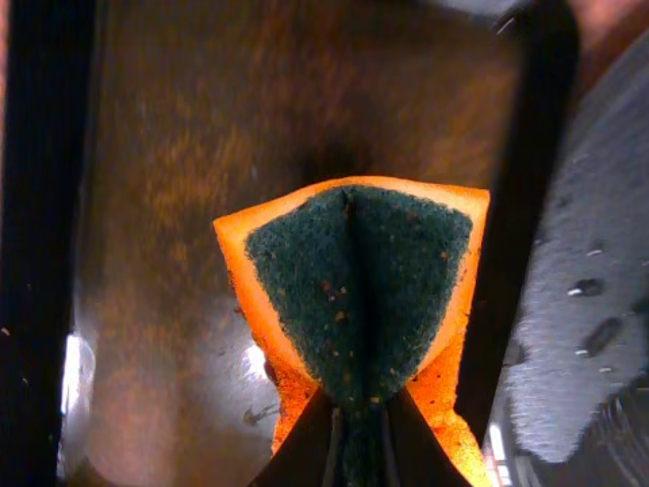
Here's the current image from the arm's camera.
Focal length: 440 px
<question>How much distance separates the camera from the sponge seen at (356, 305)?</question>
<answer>About 0.085m</answer>
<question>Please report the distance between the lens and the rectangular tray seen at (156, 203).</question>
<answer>About 0.192m</answer>
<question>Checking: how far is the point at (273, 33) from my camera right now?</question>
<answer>About 0.179m</answer>
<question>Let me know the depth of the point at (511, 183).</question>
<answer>About 0.176m</answer>
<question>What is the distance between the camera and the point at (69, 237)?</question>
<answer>About 0.190m</answer>
